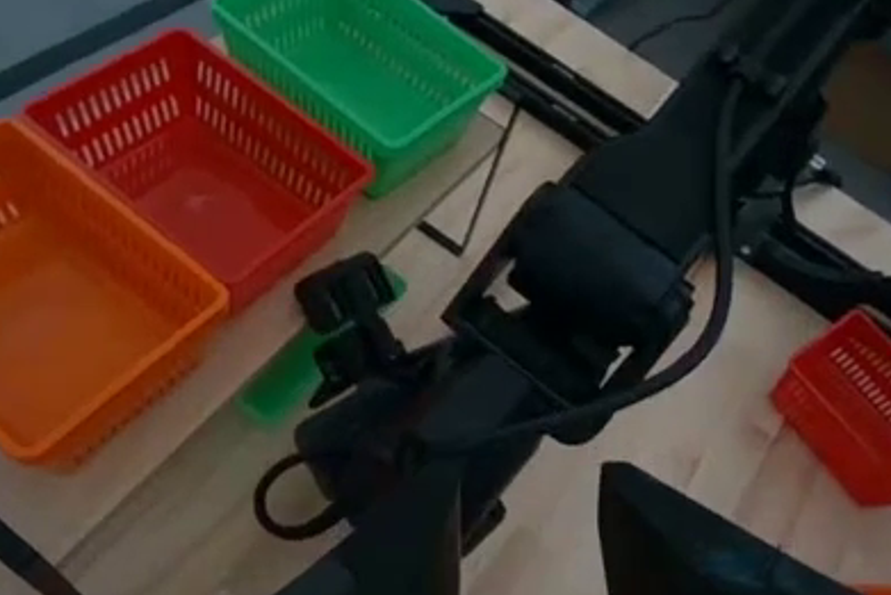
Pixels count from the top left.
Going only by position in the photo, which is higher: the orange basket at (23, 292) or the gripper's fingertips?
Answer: the orange basket at (23, 292)
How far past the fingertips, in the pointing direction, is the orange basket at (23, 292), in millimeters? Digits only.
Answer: 271
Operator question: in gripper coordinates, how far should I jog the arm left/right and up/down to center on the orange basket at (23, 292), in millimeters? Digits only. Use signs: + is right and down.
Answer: (-242, 35)
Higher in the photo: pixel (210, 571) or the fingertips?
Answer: the fingertips
